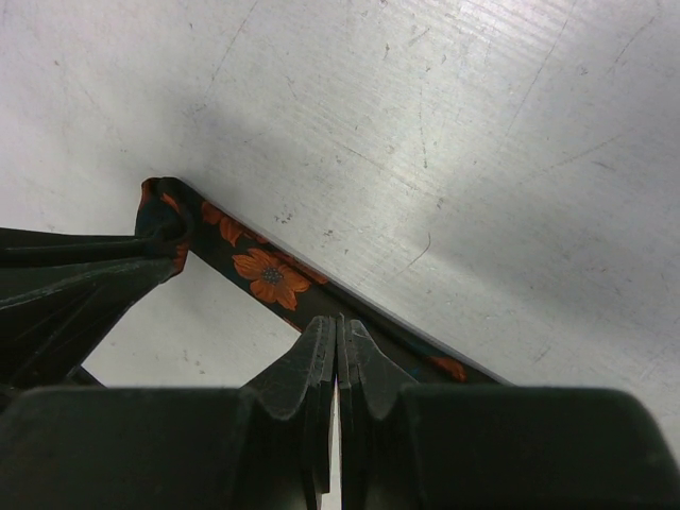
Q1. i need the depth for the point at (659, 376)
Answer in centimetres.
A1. 16.1 cm.

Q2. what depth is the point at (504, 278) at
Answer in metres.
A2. 0.175 m.

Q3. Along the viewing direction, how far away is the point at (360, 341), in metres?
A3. 0.110 m.

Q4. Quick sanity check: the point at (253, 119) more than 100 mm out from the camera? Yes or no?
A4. Yes.

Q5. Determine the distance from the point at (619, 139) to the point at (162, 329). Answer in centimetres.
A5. 29.4 cm.

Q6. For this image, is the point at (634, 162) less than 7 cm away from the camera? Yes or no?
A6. No.

